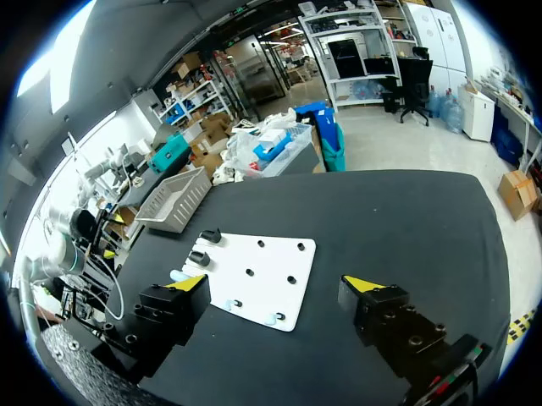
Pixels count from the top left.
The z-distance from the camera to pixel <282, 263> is 29.4 cm.
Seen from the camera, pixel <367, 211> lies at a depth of 29.9 cm.
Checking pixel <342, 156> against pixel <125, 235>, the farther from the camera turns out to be pixel <125, 235>.
